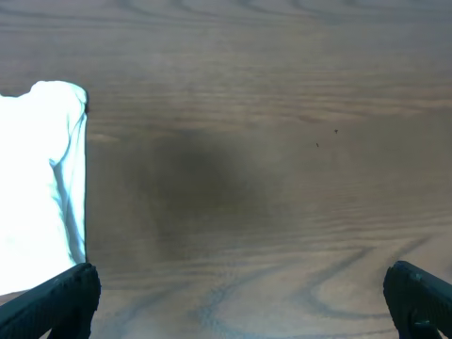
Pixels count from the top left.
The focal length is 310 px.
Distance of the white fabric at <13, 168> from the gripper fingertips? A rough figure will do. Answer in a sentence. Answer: From the fingertips, the distance to the white fabric at <13, 168> comes to 32 centimetres.
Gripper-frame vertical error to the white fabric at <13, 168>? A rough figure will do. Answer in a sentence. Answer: In the end effector's frame, the vertical correction needed to align with the white fabric at <13, 168> is 6 centimetres down.
